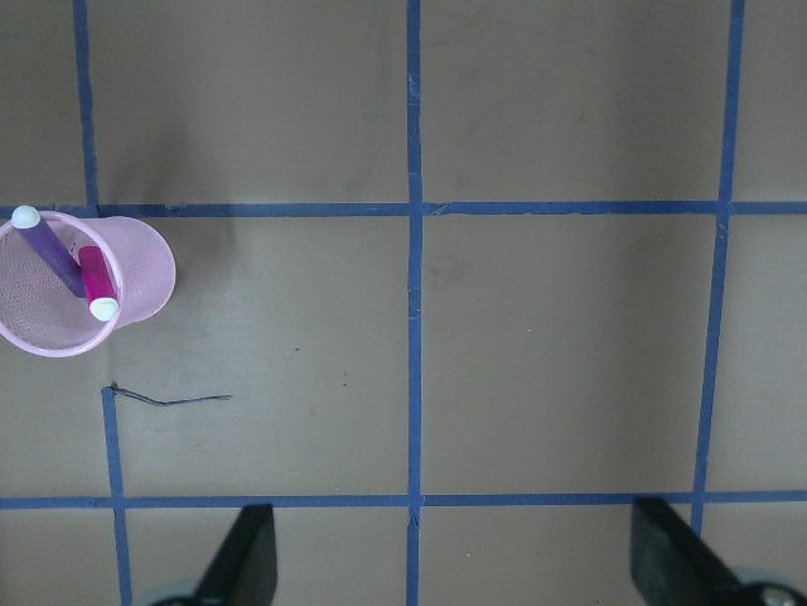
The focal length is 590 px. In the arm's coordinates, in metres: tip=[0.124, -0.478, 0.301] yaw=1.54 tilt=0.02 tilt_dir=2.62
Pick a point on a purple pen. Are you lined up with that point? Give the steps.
Purple pen: at (34, 230)
Where the gripper would land: (419, 337)
Gap right in the picture ≈ -0.225 m
Gap up in the picture ≈ 0.088 m
Picture right, in the arm's axes = (cos(yaw), sin(yaw)) = (cos(1.54), sin(1.54)) = (0.031, 1.000)
Picture up, in the arm's axes = (-sin(yaw), cos(yaw)) = (-1.000, 0.031)
Move = gap right × picture right + gap up × picture up = -0.225 × (0.031, 1.000) + 0.088 × (-1.000, 0.031) = (-0.095, -0.222) m
Target = tip + move = (0.124, -0.478) + (-0.095, -0.222) = (0.029, -0.700) m
Length of the move = √((-0.095)² + (-0.222)²) = 0.241 m
Lined up (within 0.02 m)? 0.241 ≥ 0.02, so no
